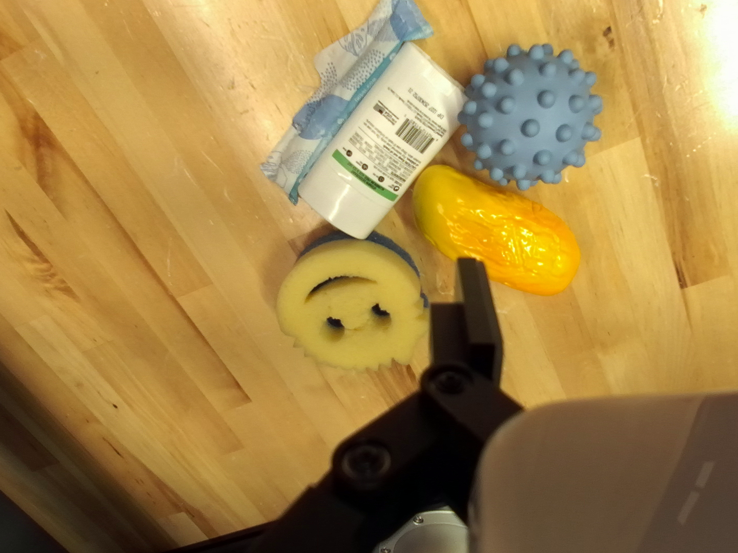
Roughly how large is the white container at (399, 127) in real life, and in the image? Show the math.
Physical size ≈ 11.5 cm
Edges: (328, 220), (443, 69)
Size in pixels = √((443 − 328)² + (220 − 69)²) = 190 px
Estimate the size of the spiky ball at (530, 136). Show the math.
Physical size ≈ 7.0 cm
Edges: (529, 48), (531, 185)
Size in pixels = √((531 − 529)² + (185 − 48)²) = 137 px
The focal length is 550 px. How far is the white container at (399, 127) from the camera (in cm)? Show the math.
Depth = focal length × physical size / size in pixels = 550 × 11.5 / 190 = 33.3 cm
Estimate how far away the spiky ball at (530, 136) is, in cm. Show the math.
Depth = focal length × physical size / size in pixels = 550 × 7.0 / 137 = 28.1 cm
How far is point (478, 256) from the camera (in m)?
0.34
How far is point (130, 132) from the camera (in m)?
0.36
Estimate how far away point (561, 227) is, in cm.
34.2
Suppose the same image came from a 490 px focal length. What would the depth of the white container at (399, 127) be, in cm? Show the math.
Depth = focal length × physical size / size in pixels = 490 × 11.5 / 190 = 29.7 cm
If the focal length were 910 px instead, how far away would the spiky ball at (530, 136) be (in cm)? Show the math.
Depth = focal length × physical size / size in pixels = 910 × 7.0 / 137 = 46.5 cm
